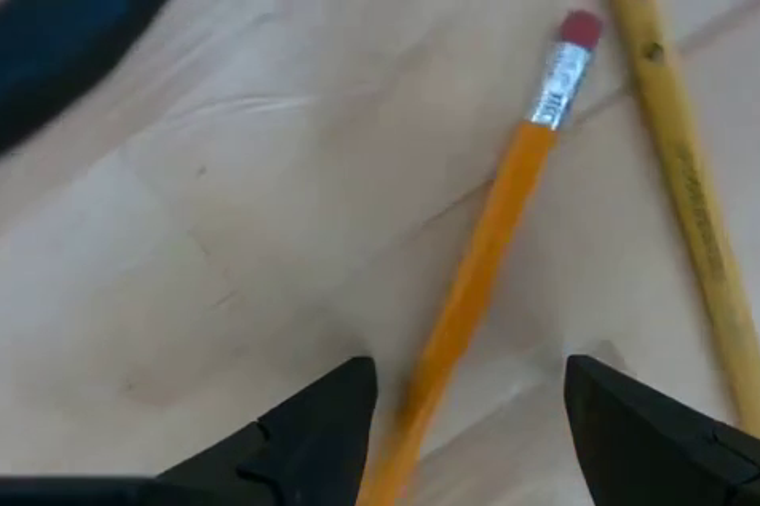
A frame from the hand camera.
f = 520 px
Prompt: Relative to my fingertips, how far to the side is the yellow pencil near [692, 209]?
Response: Right 0.039 m.

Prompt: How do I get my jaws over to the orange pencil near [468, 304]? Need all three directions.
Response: Left 0.002 m, up 0.020 m, back 0.005 m.

